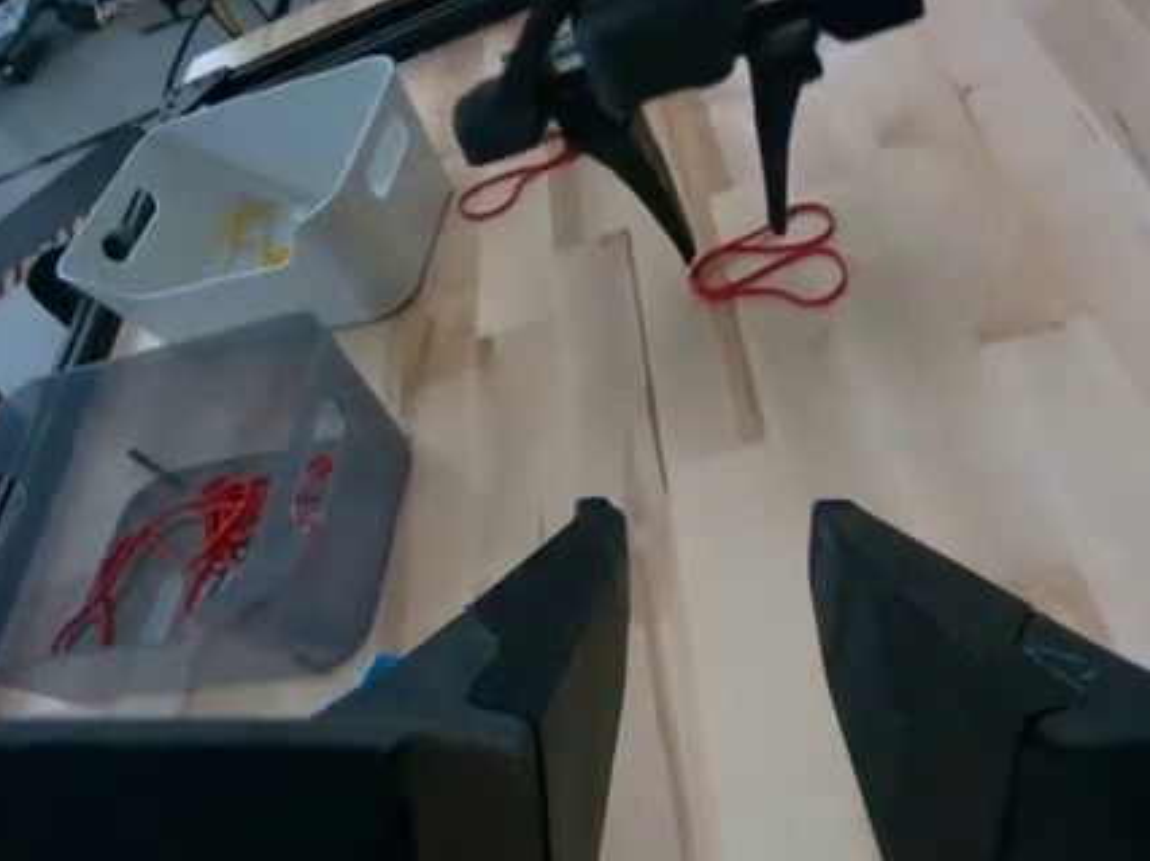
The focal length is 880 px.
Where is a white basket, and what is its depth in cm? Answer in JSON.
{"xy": [295, 182], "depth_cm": 57.7}
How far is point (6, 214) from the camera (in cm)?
307.2
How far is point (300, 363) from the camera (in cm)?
39.8
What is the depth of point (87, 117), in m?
3.337
